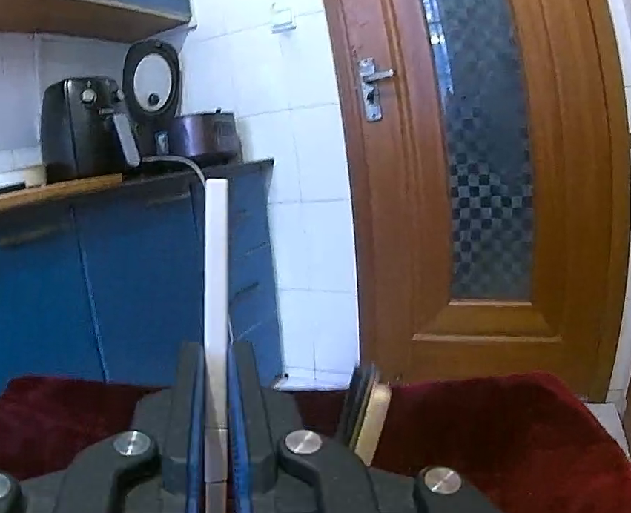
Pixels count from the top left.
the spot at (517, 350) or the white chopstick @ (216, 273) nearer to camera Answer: the white chopstick @ (216, 273)
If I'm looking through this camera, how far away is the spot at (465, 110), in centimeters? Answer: 118.4 centimeters
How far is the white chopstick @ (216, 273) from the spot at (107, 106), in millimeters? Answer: 1109 millimeters
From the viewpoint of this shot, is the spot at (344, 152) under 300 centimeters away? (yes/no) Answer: yes
